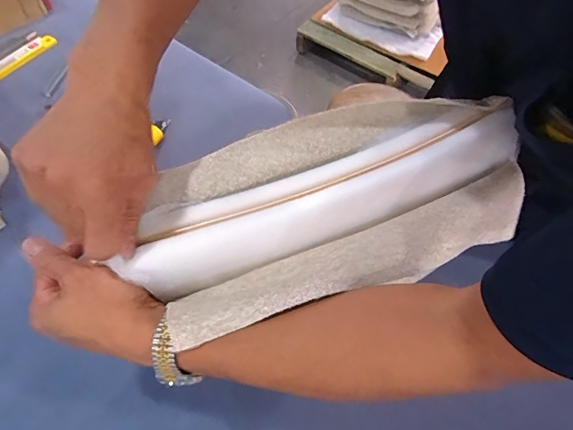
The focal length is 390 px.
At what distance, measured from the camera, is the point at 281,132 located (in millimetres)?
360

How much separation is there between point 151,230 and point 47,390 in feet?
0.830

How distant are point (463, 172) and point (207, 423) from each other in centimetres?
37.7

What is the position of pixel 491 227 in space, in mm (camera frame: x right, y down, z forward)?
(201, 12, 373)

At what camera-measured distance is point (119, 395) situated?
445 mm

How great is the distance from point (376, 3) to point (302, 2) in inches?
25.28

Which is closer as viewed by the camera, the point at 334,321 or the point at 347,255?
the point at 334,321

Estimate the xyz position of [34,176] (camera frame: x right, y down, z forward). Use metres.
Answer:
(-0.165, -0.026, 0.271)

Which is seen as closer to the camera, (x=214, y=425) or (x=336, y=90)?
(x=214, y=425)

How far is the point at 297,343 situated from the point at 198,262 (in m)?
0.107

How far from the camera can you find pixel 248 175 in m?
0.349

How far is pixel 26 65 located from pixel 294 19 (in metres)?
1.713

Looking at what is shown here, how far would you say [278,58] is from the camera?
1997 millimetres

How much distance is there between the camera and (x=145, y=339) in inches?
11.19

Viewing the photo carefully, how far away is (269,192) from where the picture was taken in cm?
33.5

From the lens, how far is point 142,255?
0.303 metres

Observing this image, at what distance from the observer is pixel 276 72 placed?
1.955 m

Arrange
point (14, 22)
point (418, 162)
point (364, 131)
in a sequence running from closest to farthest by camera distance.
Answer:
point (418, 162)
point (364, 131)
point (14, 22)

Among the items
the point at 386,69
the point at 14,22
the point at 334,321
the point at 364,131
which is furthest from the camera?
the point at 386,69

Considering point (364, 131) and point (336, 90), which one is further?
point (336, 90)

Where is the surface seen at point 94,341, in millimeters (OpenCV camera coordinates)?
(-137, 91, 292)

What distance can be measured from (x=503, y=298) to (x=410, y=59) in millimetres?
1704

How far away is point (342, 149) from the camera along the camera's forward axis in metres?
0.366
